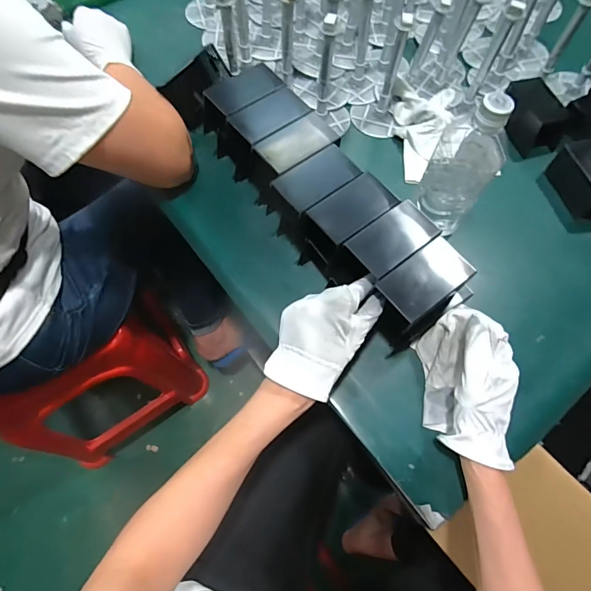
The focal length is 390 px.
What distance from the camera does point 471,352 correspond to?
1.298 feet

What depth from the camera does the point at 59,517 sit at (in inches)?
42.83

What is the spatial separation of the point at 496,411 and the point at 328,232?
0.816 ft

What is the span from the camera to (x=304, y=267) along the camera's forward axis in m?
0.516

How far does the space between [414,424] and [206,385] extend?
847 millimetres

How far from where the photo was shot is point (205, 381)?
45.83 inches

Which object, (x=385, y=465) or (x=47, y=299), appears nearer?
(x=385, y=465)

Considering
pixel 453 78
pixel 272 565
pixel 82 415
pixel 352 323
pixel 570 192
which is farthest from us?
pixel 82 415

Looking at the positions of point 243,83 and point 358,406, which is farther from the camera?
point 243,83

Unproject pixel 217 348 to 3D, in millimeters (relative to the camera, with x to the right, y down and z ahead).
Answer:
(-209, 143, 1037)

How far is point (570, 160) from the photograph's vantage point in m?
0.541

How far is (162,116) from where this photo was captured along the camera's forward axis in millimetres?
490

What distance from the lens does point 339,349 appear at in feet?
1.260

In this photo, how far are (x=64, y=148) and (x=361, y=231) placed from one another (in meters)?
0.320

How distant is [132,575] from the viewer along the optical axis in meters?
0.307

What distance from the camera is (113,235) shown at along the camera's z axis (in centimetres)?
65.2

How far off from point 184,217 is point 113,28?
357 mm

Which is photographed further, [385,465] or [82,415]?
[82,415]

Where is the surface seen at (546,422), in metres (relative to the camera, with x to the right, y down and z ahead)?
(0.288, 0.146, 0.442)

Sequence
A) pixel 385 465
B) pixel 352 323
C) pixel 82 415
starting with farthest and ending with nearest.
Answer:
pixel 82 415
pixel 385 465
pixel 352 323

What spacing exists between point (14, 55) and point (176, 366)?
75.7 centimetres

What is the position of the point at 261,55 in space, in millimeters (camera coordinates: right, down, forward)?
(-59, -417, 669)

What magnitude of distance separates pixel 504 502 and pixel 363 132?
0.534 m
